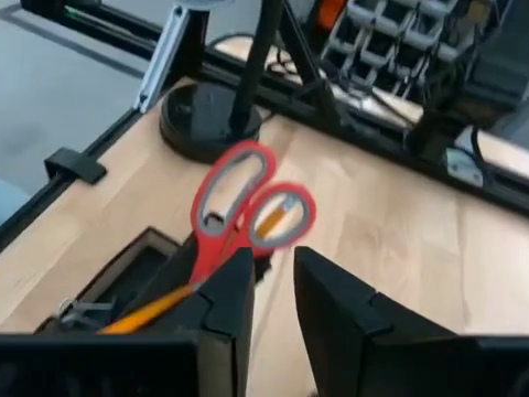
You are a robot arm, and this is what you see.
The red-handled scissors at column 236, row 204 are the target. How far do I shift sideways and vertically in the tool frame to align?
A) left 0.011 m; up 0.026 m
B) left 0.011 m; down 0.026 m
B
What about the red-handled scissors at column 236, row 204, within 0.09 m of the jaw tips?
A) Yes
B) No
B
